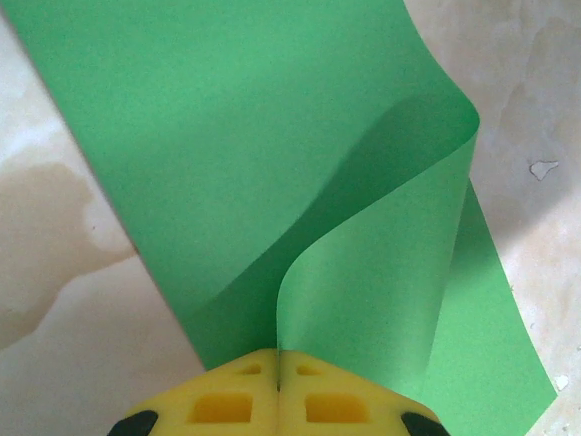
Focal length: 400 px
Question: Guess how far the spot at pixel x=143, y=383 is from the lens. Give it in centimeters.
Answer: 8 cm

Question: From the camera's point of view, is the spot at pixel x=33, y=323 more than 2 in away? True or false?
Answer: true

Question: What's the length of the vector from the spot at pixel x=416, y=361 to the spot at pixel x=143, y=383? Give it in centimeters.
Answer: 7 cm

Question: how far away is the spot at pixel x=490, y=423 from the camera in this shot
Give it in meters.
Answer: 0.13 m

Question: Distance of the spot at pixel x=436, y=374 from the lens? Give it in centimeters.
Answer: 12 cm

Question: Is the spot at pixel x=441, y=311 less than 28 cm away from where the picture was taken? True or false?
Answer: true

